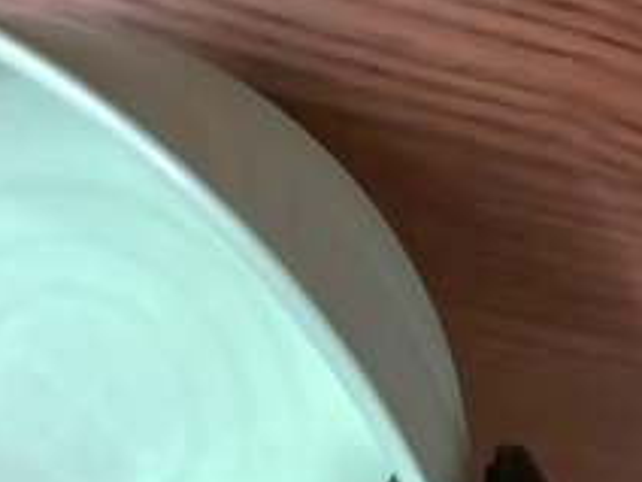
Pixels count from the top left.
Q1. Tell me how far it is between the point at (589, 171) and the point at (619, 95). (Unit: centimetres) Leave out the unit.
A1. 1.1

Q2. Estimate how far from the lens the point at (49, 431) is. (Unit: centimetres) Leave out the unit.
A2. 12.7

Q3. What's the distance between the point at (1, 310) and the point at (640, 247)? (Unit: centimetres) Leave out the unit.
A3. 8.2

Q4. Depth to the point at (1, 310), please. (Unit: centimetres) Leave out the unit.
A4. 12.3

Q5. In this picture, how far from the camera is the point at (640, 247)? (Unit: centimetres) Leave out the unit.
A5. 13.3

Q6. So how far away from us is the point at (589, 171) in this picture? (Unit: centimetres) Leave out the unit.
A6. 13.1

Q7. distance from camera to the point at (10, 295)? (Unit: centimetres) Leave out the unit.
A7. 12.2

